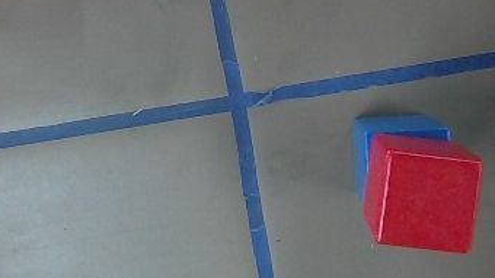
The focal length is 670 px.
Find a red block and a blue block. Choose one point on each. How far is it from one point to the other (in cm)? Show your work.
Red block: pixel (425, 182), depth: about 33.7 cm
Blue block: pixel (422, 127), depth: about 39.1 cm
Offset in the image plane: about 2.8 cm
Depth offset = 39.1 - 33.7 = 5.4 cm
Straight-line distance = sqrt(offset in the image plane^2 + depth offset^2) = sqrt(2.8^2 + 5.4^2) = 6.1 cm
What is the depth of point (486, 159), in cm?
43.5
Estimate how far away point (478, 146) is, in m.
0.434
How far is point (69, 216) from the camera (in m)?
0.440
